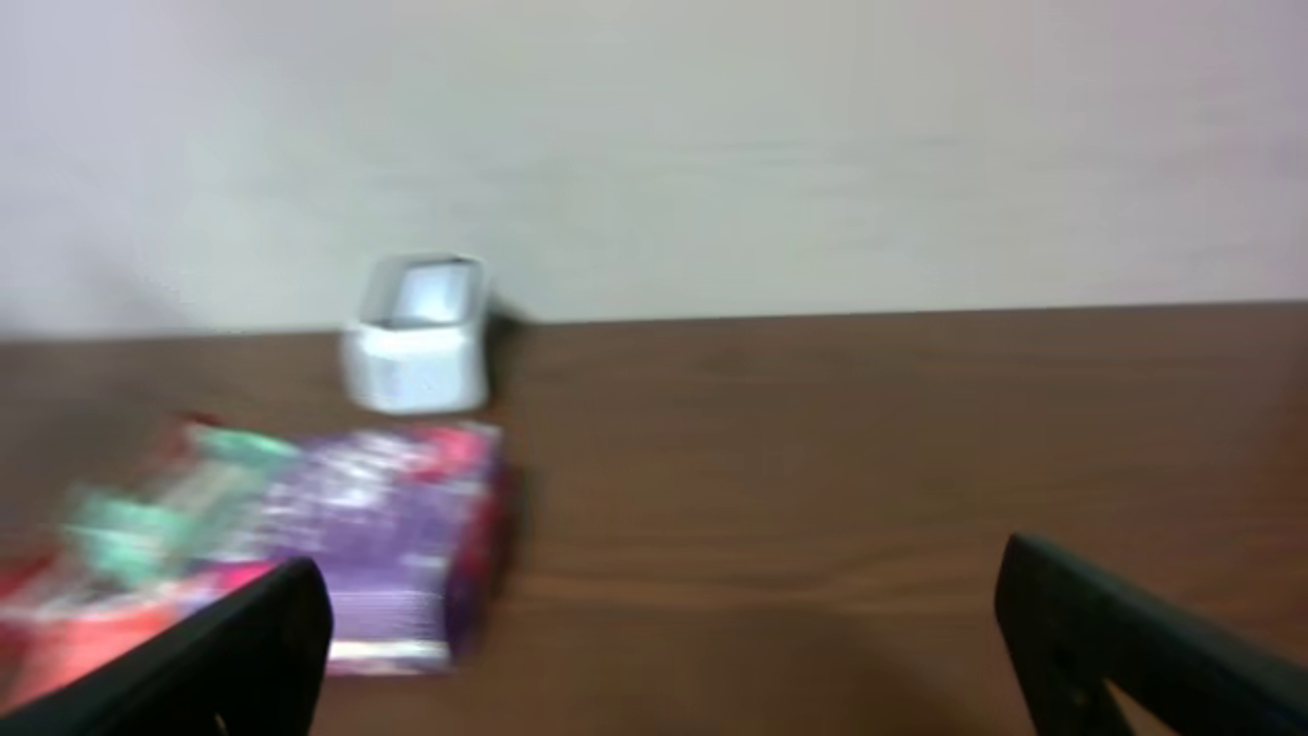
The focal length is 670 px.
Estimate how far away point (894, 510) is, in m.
0.37
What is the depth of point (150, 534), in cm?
34.0
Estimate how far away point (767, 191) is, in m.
0.57
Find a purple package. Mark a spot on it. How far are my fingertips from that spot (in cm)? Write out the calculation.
Where the fingertips would meet: pixel (646, 609), depth ≈ 9.5 cm
Purple package: pixel (383, 508), depth ≈ 31.0 cm
Forward = object depth − fingertip depth = 31.0 − 9.5 = 21.5 cm
Right of the fingertips ≈ -12.4 cm
Down from the fingertips ≈ 3.2 cm
Distance = √(forward² + right² + down²) = √(21.5² + (-12.4)² + 3.2²) = 25.0 cm
